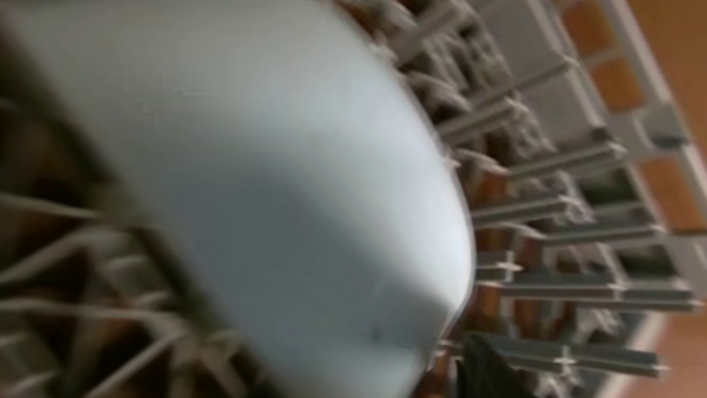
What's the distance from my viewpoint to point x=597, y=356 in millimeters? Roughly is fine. 275 millimetres
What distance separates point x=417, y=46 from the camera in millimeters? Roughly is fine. 291 millimetres
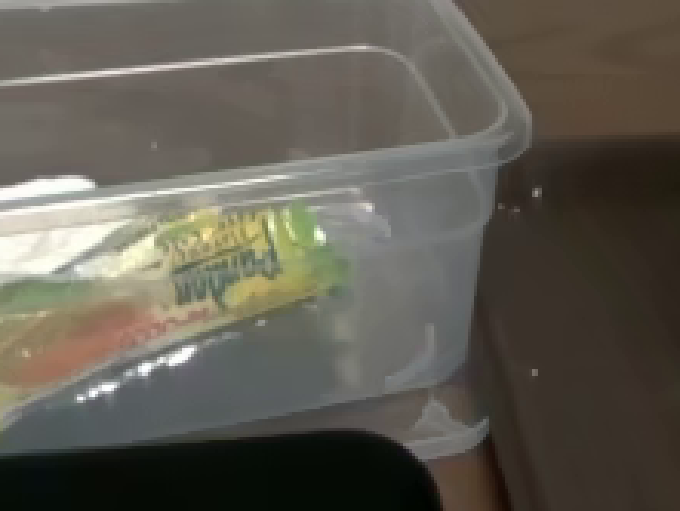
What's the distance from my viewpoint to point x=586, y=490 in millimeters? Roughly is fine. 302 millimetres
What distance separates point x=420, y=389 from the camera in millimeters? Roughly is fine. 329 millimetres
